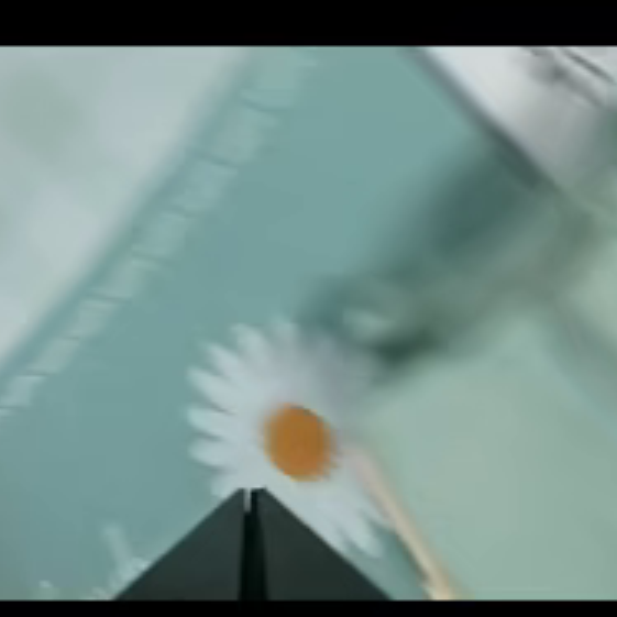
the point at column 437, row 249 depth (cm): 40.9
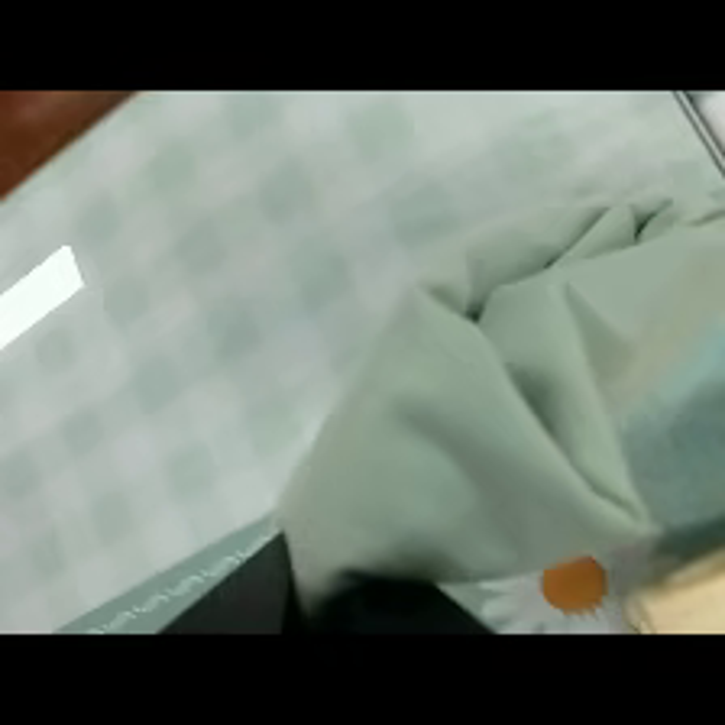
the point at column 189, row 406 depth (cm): 58.7
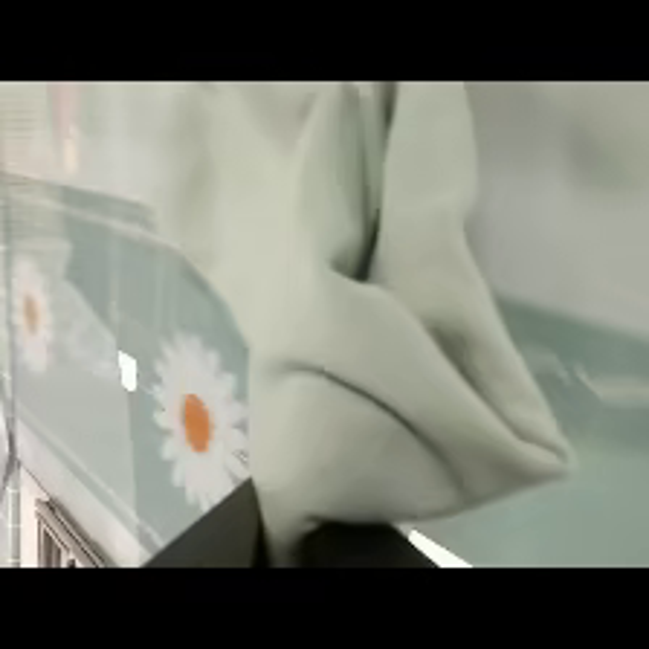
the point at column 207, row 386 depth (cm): 44.6
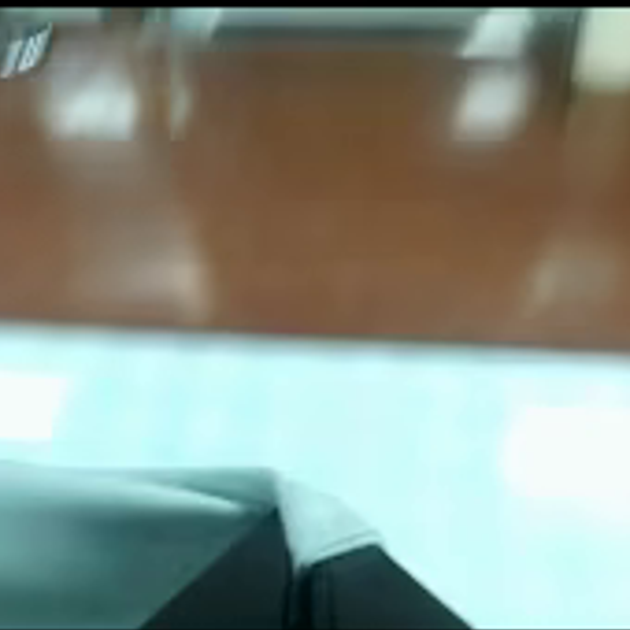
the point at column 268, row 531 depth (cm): 17.4
